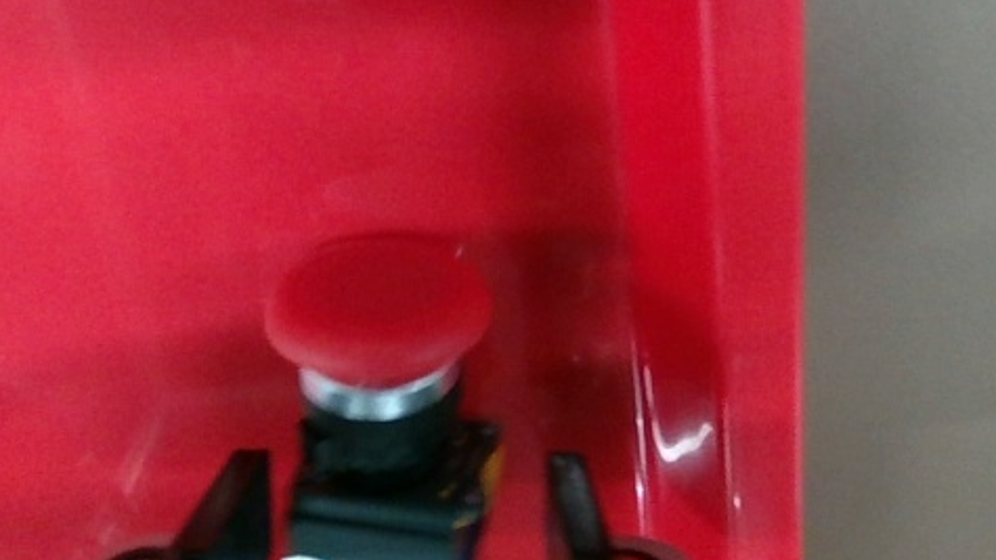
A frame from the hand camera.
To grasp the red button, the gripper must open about 43mm.
